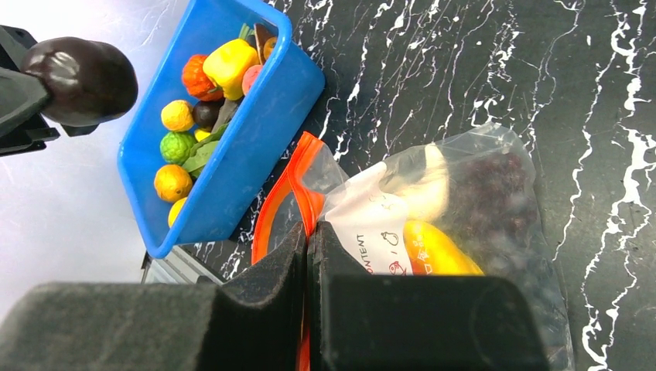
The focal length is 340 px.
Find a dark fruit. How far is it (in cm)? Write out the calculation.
Location: (206, 110)
Opposite edges: (194, 106), (217, 115)
Span in the image = sqrt((217 - 194)^2 + (115 - 106)^2) = 25 px
Actual span ≈ 4.7 cm
Depth = focal length * actual span / span in the image = 340 * 4.7 / 25 = 63.9 cm
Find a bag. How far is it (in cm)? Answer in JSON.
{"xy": [459, 210], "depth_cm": 32.5}
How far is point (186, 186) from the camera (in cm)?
59.0
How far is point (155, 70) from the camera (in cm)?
60.8
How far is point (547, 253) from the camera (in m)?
0.301
